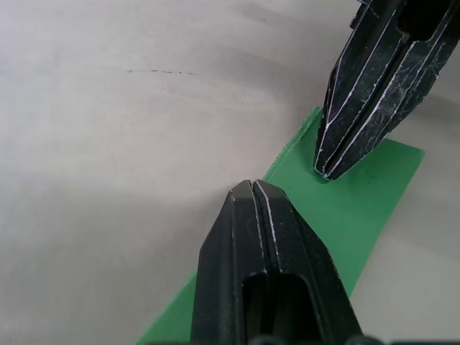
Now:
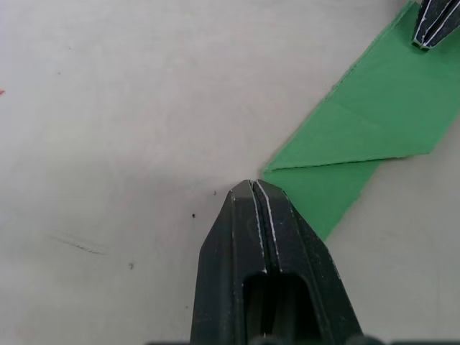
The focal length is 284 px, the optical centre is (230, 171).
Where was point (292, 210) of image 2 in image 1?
on the gripper
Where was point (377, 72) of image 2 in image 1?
hidden
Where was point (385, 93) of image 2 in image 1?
hidden
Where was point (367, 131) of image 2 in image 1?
hidden
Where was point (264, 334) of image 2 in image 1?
on the gripper
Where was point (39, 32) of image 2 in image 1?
out of view
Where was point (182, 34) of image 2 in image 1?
[51, 145]
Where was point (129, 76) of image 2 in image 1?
out of view
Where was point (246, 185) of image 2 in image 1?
on the gripper
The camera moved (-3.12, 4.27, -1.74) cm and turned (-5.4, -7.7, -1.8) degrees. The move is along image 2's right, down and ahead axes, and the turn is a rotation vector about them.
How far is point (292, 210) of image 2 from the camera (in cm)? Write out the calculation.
Same point in image 1: it moves with the camera, so can't triangulate
Estimated depth ≈ 7.2 cm
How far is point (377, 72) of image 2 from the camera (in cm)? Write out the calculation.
Same point in image 1: hidden, so can't triangulate
Estimated depth ≈ 12.4 cm
